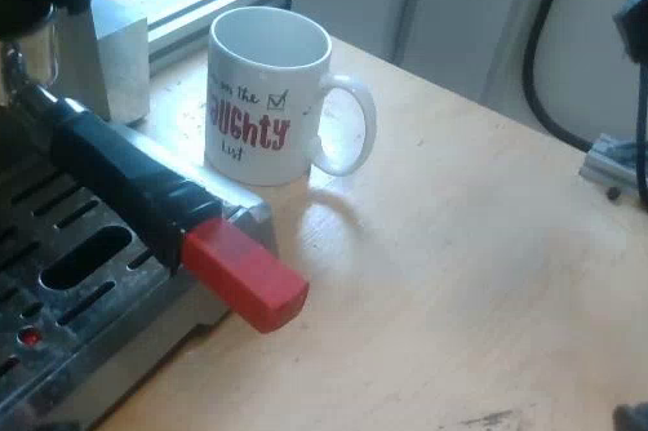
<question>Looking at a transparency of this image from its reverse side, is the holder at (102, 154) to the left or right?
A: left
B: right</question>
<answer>B</answer>
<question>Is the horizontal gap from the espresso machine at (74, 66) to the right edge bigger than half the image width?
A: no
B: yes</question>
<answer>B</answer>
